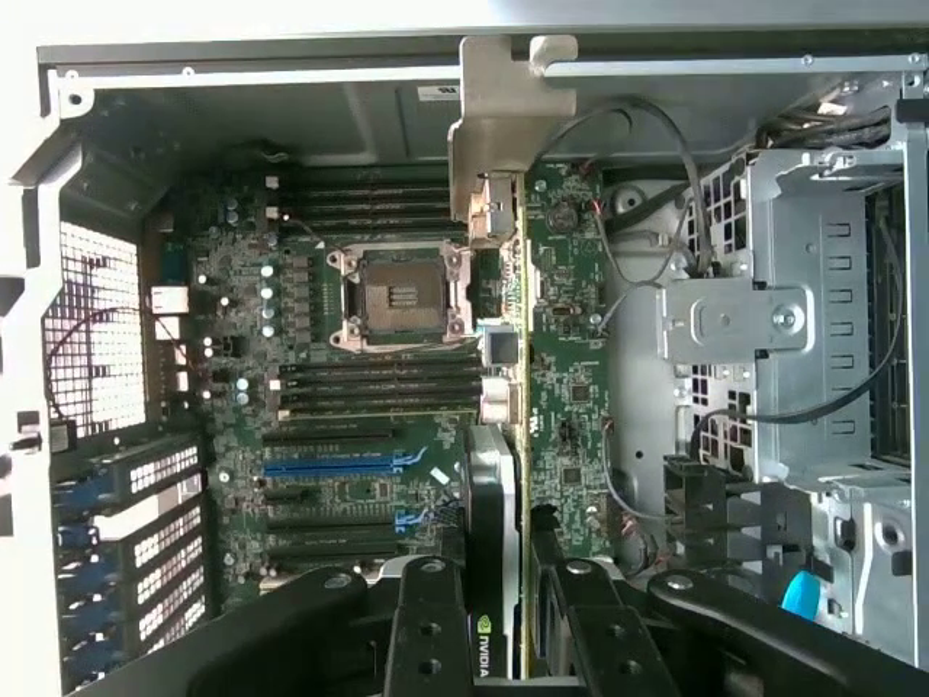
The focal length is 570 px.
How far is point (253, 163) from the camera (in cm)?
38.4
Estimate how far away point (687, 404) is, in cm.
42.2
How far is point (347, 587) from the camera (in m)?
0.098
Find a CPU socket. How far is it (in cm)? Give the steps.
Position in the image: (404, 289)
Edges: (341, 298), (464, 295)
Size in the image = √((464 − 341)² + (298 − 295)²) = 123 px
Real size ≈ 8.6 cm
Distance = focal length × real size ÷ size in the image = 570 × 8.6 ÷ 123 = 39.9 cm
